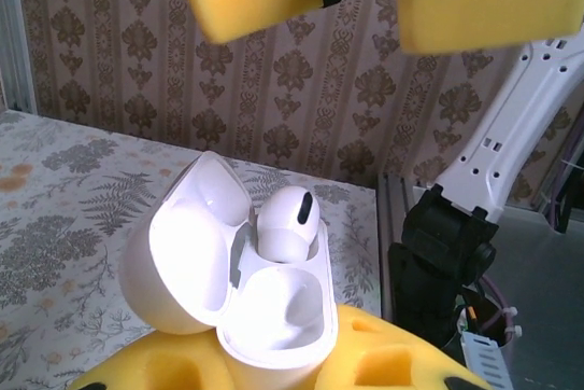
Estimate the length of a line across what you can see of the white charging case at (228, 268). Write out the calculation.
Actual size ~ 3.8 cm
Edges: (146, 216), (336, 336)
Apparent size = sqrt((336 - 146)**2 + (336 - 216)**2) = 225 px
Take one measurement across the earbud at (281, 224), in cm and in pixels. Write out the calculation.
Actual size ~ 1.5 cm
Edges: (257, 224), (317, 224)
Apparent size = 317 - 257 = 60 px
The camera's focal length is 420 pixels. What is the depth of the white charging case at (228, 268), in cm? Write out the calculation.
Distance = focal length * actual size / apparent size = 420 * 3.8 / 225 = 7.1 cm
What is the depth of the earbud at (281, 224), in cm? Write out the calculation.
Distance = focal length * actual size / apparent size = 420 * 1.5 / 60 = 10.5 cm
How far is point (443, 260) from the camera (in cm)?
42.1
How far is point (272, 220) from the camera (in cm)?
9.8
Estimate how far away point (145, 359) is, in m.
0.067
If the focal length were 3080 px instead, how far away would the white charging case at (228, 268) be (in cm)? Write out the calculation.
Distance = focal length * actual size / apparent size = 3080 * 3.8 / 225 = 52.0 cm
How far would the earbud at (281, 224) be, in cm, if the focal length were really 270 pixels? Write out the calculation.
Distance = focal length * actual size / apparent size = 270 * 1.5 / 60 = 6.8 cm
